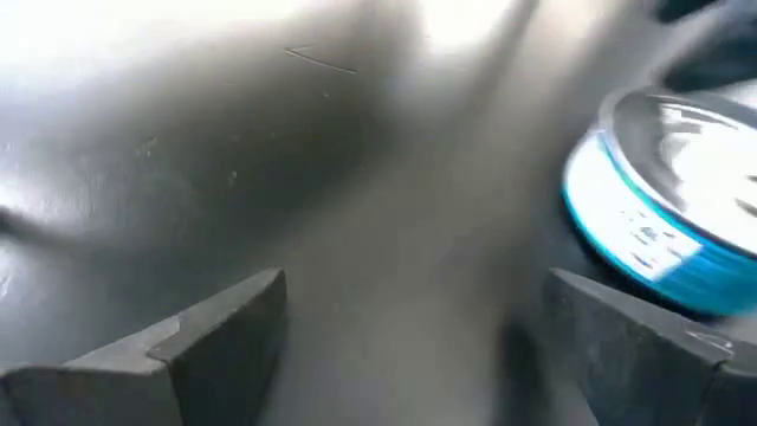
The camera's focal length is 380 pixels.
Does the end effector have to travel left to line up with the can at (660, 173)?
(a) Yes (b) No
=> (b) No
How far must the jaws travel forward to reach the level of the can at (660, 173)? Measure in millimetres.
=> 16 millimetres.
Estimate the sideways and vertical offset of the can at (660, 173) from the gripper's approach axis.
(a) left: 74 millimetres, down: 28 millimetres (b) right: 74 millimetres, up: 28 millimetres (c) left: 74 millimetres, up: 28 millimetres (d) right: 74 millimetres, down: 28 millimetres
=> (b) right: 74 millimetres, up: 28 millimetres
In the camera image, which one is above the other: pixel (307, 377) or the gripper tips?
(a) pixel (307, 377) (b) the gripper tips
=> (b) the gripper tips
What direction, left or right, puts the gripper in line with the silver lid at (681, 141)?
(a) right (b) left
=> (a) right
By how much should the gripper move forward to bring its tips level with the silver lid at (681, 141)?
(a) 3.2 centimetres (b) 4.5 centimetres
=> (a) 3.2 centimetres
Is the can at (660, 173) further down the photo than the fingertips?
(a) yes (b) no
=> (b) no
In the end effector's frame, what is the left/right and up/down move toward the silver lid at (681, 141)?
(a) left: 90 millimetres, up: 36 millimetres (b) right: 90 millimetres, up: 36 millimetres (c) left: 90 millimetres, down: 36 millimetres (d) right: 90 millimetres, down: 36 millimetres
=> (b) right: 90 millimetres, up: 36 millimetres
